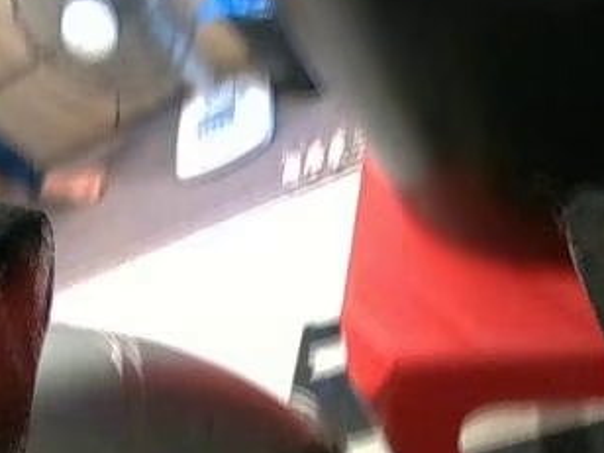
<question>The spot at (375, 193) or the spot at (224, 452), farther from camera? Tell me briefly.</question>
<answer>The spot at (375, 193) is deeper.</answer>
<question>Is it the case that the spot at (4, 261) is closer to the camera than the red plastic stool near (471, 310)? (Y/N)</question>
<answer>Y.</answer>
<question>I'd like the distance from the camera to the spot at (100, 361). Tell me briefly.</question>
<answer>The spot at (100, 361) sits about 412 millimeters away.</answer>
<question>From the camera, how far is the spot at (469, 352)? Tell me briefly.</question>
<answer>It's roughly 443 millimeters from the lens.</answer>
<question>How far apart, point to point, are the spot at (224, 452) and the red plastic stool near (471, 310)? Tell me briefly.</question>
<answer>Approximately 167 millimeters.</answer>
